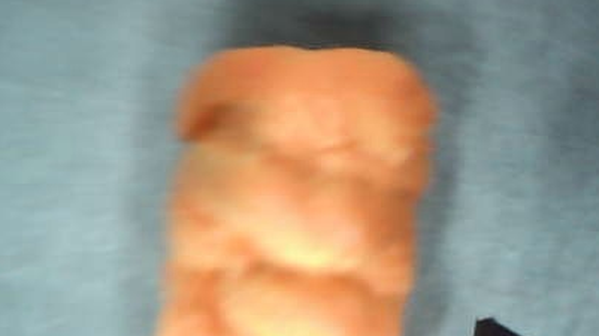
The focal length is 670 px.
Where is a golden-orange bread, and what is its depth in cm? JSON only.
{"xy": [300, 179], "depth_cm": 12.9}
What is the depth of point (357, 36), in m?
0.163
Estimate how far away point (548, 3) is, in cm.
15.3
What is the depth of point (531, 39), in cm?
15.5
